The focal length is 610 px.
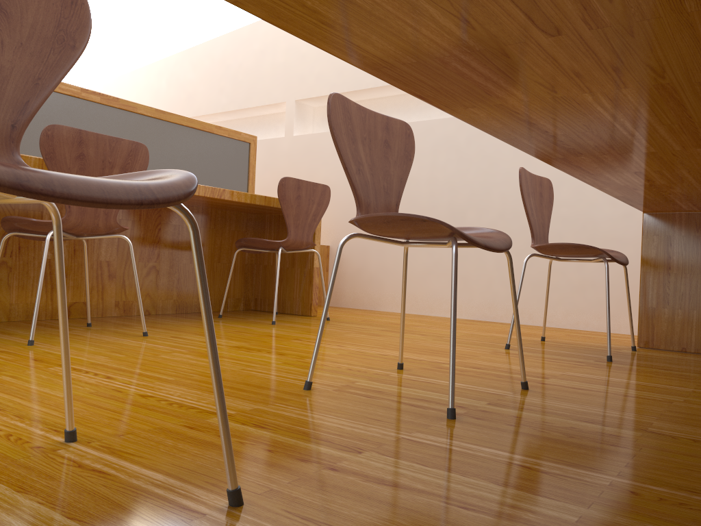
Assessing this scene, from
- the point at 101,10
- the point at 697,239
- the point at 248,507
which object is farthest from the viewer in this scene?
the point at 101,10

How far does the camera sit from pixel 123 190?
0.60 metres

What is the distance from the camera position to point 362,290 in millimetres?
4018

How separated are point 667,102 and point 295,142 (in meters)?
3.63

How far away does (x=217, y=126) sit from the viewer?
3.33 meters

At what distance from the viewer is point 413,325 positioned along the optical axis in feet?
9.94

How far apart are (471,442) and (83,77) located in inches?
254

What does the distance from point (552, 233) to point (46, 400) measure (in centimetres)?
275

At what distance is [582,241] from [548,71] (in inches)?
101

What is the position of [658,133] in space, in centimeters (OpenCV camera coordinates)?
(58, -24, 114)

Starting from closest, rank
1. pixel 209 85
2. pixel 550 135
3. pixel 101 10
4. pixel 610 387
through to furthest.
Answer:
pixel 550 135, pixel 610 387, pixel 209 85, pixel 101 10

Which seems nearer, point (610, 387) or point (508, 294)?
point (610, 387)

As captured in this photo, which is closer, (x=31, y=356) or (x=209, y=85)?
(x=31, y=356)

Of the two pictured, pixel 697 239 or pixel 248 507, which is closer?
pixel 248 507

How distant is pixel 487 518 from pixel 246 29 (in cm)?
464

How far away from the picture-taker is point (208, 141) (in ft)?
10.8

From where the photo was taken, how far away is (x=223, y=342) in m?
2.11

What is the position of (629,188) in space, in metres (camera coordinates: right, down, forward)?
(0.85, -0.23, 1.86)

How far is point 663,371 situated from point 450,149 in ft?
6.86

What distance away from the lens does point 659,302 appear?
8.07 feet

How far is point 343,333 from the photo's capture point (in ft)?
8.39

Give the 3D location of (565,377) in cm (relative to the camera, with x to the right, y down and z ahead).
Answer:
(60, 32, 169)

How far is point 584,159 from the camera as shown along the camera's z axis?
143cm
